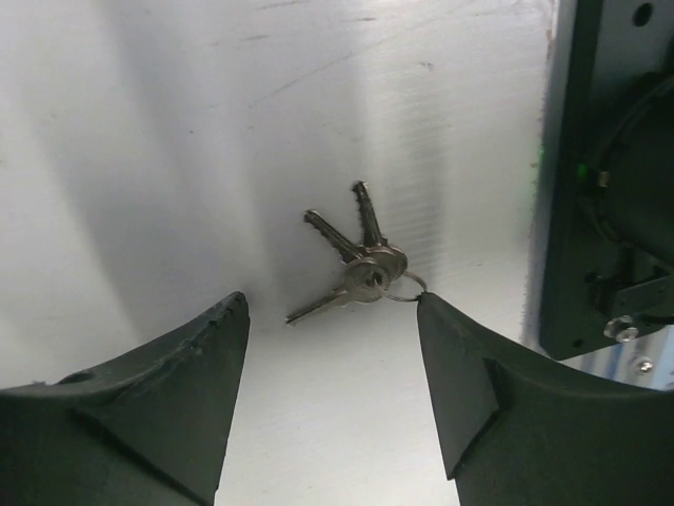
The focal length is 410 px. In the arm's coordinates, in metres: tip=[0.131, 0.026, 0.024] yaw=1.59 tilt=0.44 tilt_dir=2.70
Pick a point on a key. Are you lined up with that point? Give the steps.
Key: pixel (363, 276)
Where the gripper would land: (330, 292)
Error right in the image ≈ 0.012 m
Error up in the image ≈ 0.006 m
Image right, in the arm's axes = (cos(yaw), sin(yaw)) = (cos(1.59), sin(1.59)) = (-0.019, 1.000)
Image up, in the arm's axes = (-sin(yaw), cos(yaw)) = (-1.000, -0.019)
Move = error right × image right + error up × image up = 0.012 × (-0.019, 1.000) + 0.006 × (-1.000, -0.019) = (-0.006, 0.012) m
New position = tip + move = (0.131, 0.026) + (-0.006, 0.012) = (0.125, 0.038) m
Distance to move = √((-0.006)² + 0.012²) = 0.013 m
Lined up (within 0.02 m)? 0.013 < 0.02, so yes
